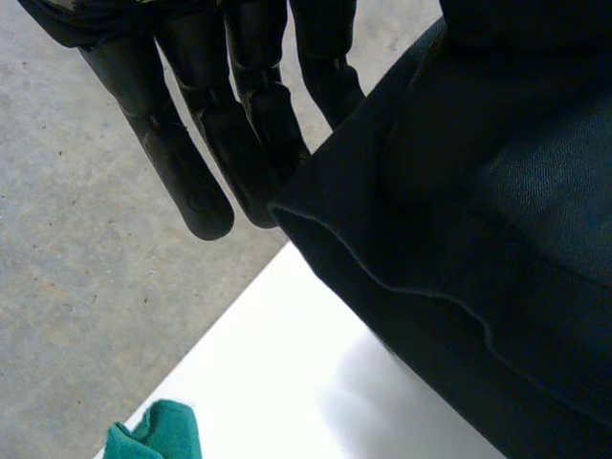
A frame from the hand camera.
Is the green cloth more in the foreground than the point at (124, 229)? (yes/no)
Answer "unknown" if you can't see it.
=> yes
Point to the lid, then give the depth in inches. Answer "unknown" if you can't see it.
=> unknown
